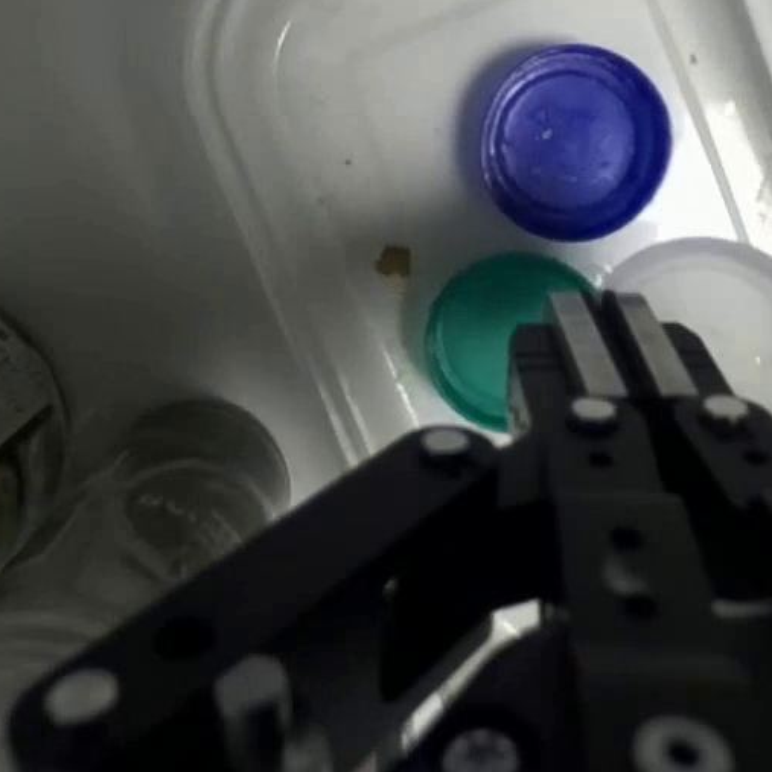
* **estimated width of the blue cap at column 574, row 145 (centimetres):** 4.0
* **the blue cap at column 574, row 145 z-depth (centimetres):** 22.0
